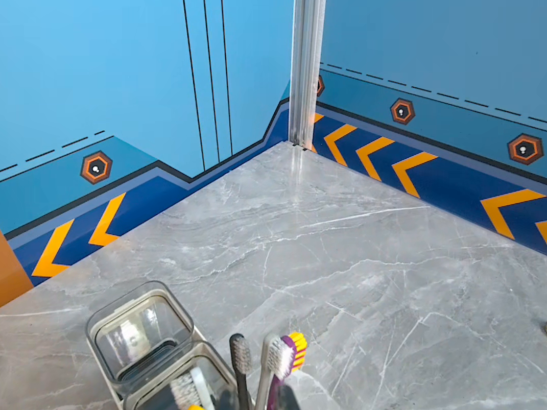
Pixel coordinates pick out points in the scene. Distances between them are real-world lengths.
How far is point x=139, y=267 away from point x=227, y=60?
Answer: approx 35.3 centimetres
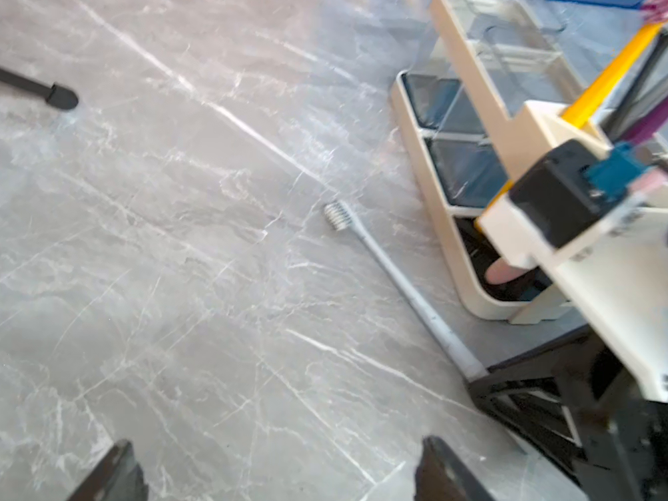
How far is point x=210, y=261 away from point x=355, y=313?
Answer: approx 9.7 centimetres
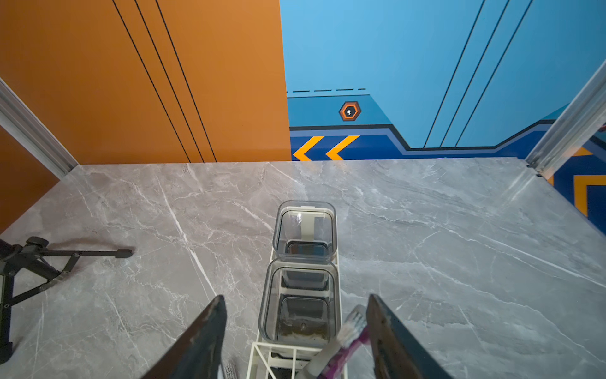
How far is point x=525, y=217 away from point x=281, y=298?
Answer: approx 45.8 centimetres
